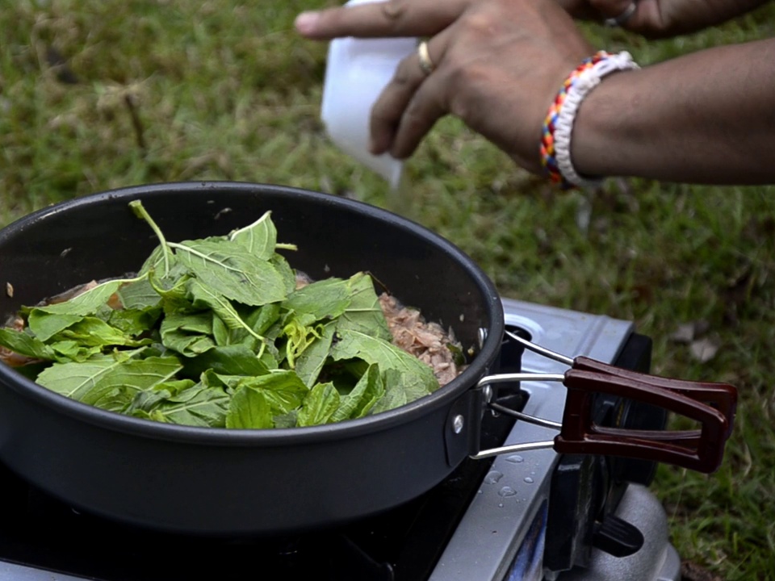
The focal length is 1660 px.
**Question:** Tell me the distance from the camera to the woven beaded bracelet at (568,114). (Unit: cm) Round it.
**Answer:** 85 cm

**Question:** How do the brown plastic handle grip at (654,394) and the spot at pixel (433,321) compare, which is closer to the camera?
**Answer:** the brown plastic handle grip at (654,394)

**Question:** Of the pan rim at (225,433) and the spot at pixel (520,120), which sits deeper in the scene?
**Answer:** the spot at pixel (520,120)

